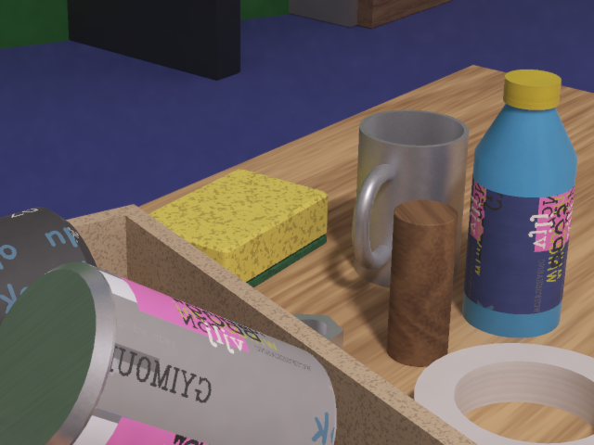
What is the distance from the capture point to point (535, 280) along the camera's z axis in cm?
76.1

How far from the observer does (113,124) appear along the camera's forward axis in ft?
9.406

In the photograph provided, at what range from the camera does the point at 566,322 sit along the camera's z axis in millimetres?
793

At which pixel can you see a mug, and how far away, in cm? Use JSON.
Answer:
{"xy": [404, 180], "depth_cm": 79.9}

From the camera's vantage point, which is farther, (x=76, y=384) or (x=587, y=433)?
(x=587, y=433)

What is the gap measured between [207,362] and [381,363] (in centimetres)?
29.1

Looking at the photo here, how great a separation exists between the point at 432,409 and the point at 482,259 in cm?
13.4

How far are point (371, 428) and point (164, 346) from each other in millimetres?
151

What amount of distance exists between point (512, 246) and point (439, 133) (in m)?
0.119

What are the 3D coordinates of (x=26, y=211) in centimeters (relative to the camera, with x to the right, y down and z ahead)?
(-11.9, -0.5, 61.1)

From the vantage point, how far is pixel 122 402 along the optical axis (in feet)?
1.444

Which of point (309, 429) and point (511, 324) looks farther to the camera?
point (511, 324)

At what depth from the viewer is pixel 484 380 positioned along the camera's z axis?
701 mm

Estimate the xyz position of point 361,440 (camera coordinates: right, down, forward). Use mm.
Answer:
(27, 93, 586)

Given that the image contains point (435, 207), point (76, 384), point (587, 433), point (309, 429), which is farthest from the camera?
point (435, 207)

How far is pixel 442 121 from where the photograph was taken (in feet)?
2.761

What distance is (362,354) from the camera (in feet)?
2.472

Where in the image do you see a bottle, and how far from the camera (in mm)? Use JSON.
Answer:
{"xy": [521, 212], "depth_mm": 744}

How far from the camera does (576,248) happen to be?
886 millimetres
